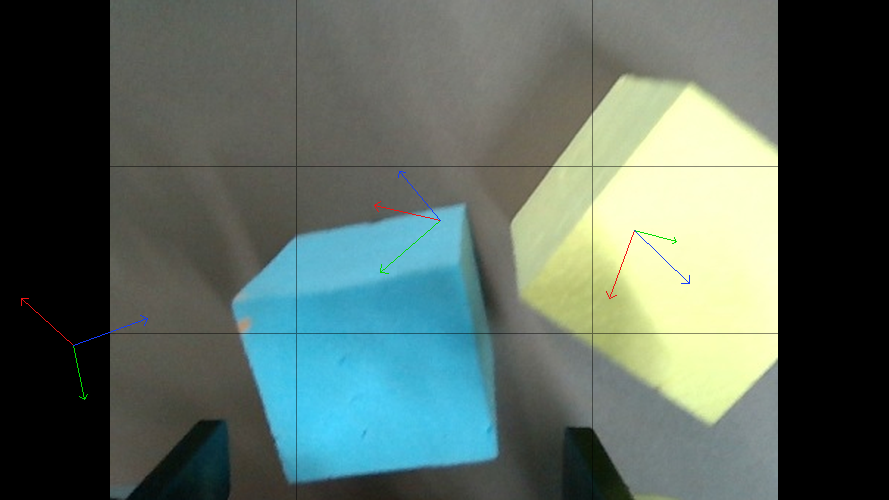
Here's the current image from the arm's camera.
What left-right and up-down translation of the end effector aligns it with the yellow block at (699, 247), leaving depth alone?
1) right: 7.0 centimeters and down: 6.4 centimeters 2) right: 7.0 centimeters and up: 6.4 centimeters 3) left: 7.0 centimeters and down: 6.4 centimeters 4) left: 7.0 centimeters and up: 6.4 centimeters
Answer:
2
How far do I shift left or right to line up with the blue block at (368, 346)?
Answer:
left: 0.6 centimeters
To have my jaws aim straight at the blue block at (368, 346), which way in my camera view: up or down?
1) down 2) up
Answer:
2
